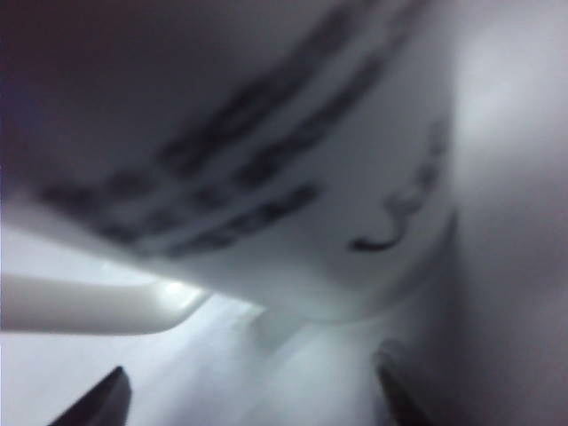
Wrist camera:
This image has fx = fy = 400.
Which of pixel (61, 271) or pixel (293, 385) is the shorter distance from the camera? Weighing pixel (61, 271) against pixel (293, 385) for camera distance, the nearer is pixel (293, 385).
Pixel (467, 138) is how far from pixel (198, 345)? The segment joining pixel (198, 345) and pixel (467, 138) has a length of 104 millimetres.
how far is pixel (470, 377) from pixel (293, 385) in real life The real-world distance between pixel (293, 385) and pixel (470, 377) is approximately 46 millimetres.
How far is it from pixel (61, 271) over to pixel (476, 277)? Going straight from pixel (61, 271) to pixel (476, 277) covers 156 millimetres.
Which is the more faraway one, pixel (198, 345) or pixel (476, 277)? Measured from the camera, the farther of pixel (198, 345) and pixel (476, 277) is pixel (198, 345).
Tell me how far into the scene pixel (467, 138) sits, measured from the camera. Seen from the camera, pixel (467, 138) lies at a depth of 120 millimetres.
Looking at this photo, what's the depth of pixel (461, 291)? Pixel (461, 291) has a depth from the camera of 104 millimetres.
